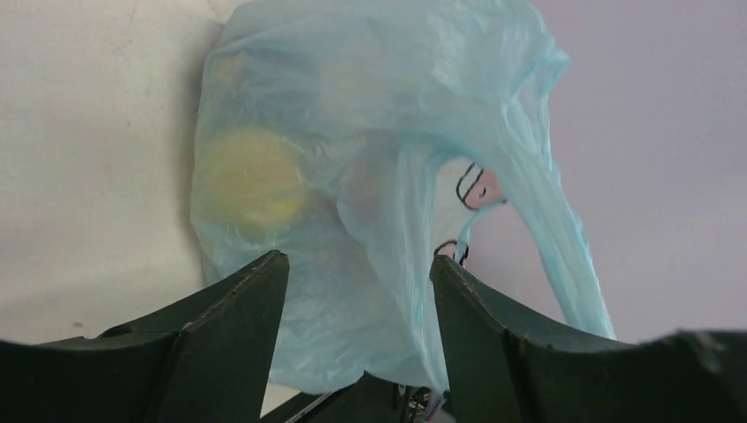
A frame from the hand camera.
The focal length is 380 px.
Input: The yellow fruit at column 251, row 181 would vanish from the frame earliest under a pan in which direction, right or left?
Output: Right.
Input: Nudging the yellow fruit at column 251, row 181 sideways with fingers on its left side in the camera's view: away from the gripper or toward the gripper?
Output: Toward the gripper.
